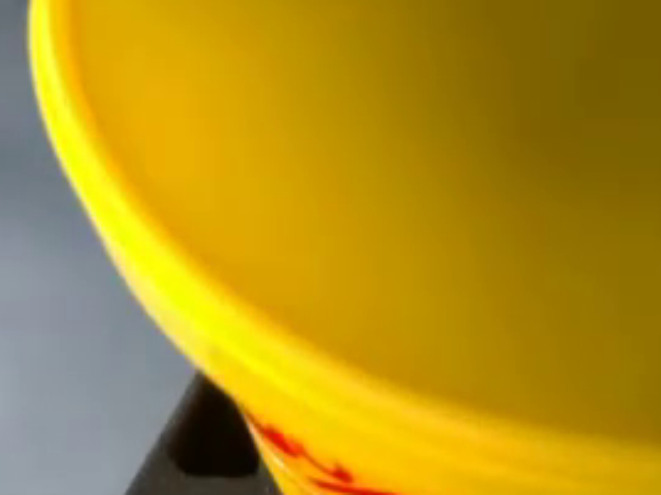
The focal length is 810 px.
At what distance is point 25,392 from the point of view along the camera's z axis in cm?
27.7

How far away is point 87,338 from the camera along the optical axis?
284 millimetres

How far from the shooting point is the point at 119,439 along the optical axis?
263 millimetres

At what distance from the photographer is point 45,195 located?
0.321 m

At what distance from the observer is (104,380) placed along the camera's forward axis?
0.904 feet

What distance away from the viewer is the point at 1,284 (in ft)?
0.990

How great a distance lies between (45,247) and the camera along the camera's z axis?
30.7cm
